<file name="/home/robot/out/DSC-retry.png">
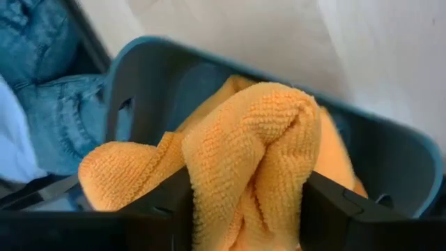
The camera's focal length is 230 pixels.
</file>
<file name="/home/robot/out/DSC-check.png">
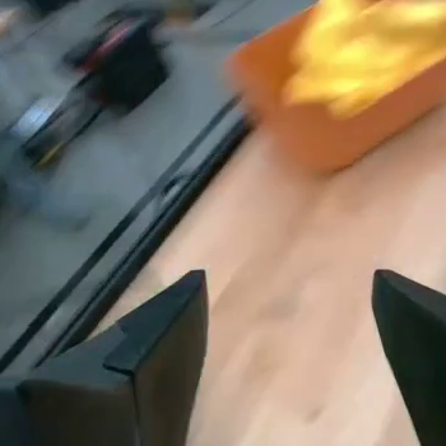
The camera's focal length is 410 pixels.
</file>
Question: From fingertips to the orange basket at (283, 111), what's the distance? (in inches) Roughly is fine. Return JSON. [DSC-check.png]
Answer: {"estimate_in": 14}

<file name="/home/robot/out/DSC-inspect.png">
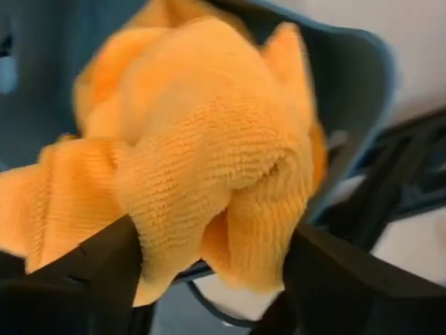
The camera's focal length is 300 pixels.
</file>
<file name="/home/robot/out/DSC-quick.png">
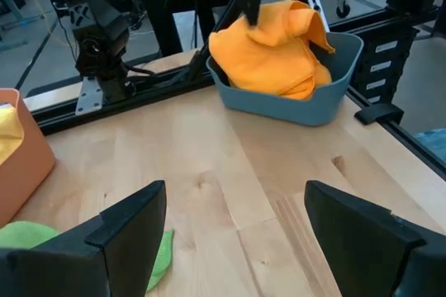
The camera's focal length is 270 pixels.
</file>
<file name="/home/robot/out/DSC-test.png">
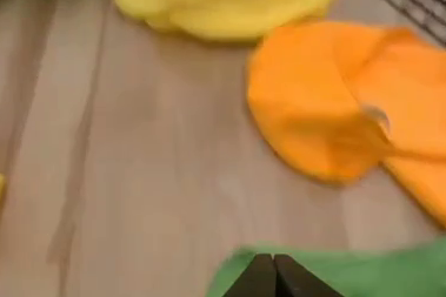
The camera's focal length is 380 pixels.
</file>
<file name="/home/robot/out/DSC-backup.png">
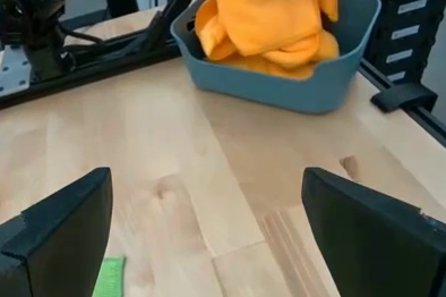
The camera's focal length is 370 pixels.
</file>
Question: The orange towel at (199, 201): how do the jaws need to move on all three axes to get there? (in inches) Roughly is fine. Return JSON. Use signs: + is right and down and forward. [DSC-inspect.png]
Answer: {"right_in": 0, "down_in": -1, "forward_in": -1}

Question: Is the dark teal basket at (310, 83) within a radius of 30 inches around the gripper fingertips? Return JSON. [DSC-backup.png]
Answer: {"estimate": true}

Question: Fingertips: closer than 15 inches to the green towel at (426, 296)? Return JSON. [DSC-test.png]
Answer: {"estimate": true}

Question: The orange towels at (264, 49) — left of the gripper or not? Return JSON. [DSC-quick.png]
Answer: {"estimate": false}

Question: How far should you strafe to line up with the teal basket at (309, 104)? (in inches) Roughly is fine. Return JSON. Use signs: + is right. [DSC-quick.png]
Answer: {"right_in": 4}

